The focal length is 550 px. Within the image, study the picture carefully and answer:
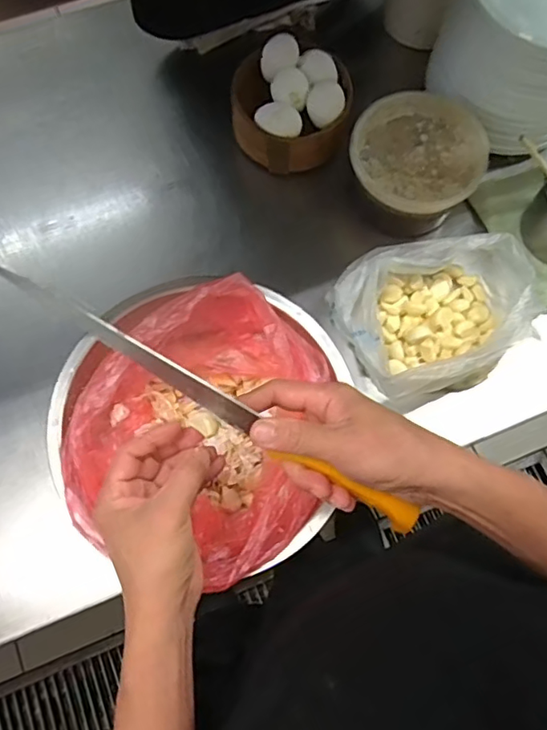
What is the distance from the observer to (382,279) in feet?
1.91

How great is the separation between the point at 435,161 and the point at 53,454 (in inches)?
19.56

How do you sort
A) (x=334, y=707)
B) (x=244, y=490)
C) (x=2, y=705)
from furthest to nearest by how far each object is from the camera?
(x=2, y=705) → (x=244, y=490) → (x=334, y=707)

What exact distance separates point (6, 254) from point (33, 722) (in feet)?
3.71

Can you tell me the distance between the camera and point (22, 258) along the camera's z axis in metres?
0.67

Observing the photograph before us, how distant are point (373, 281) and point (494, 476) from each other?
26.3 centimetres

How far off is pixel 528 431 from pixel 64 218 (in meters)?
1.25

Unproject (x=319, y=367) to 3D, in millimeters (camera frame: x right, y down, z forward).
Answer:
(43, 3, 522)

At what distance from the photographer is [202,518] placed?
500 mm

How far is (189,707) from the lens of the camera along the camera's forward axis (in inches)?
14.47

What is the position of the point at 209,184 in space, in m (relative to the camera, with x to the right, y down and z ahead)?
(-0.079, -0.224, 0.689)

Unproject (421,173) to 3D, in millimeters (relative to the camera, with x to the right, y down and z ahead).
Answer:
(162, -209, 607)

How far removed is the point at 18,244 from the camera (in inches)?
26.68

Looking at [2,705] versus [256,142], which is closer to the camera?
[256,142]

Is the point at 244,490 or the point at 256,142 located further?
the point at 256,142

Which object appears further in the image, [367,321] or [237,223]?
[237,223]

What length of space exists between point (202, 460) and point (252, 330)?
0.600ft

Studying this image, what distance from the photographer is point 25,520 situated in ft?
1.89

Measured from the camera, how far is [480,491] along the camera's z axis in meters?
0.35

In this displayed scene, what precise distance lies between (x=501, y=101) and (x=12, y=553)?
0.72 meters

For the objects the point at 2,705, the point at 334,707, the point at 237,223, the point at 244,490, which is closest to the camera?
the point at 334,707

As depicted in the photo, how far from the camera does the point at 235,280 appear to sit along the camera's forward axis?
49.7 centimetres

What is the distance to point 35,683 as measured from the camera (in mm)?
1269
